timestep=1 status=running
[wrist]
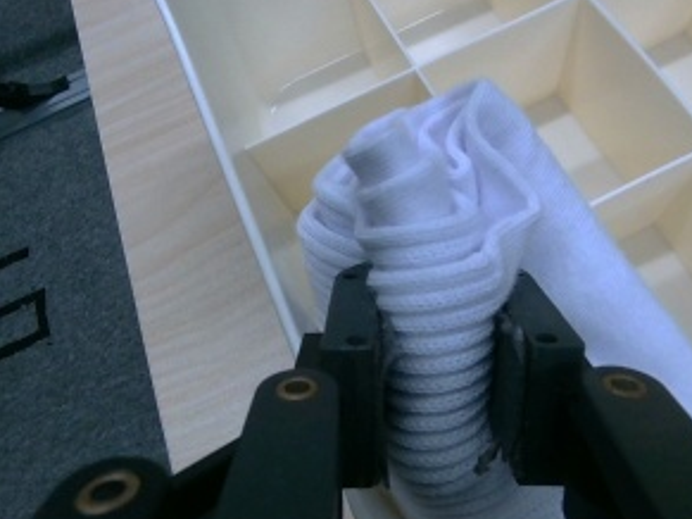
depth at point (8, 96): 105cm
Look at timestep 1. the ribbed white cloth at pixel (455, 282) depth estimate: 8cm
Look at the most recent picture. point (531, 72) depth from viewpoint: 18cm
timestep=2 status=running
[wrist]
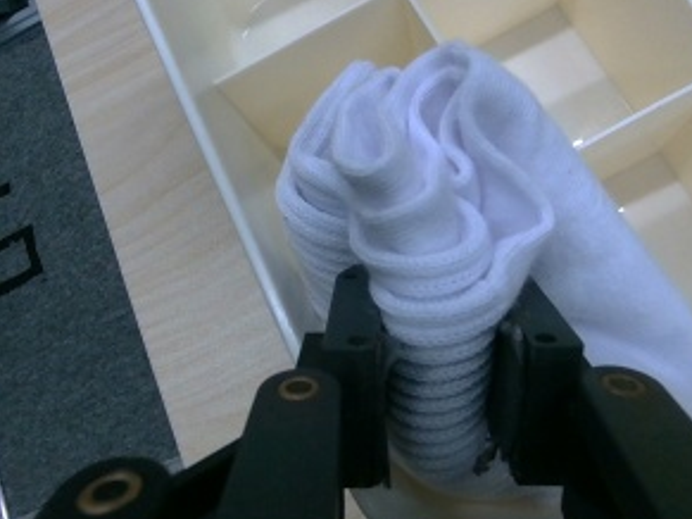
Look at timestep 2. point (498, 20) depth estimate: 17cm
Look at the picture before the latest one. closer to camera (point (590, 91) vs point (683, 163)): Point (683, 163)
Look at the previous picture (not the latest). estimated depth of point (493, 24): 21cm
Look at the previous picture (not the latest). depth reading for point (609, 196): 13cm
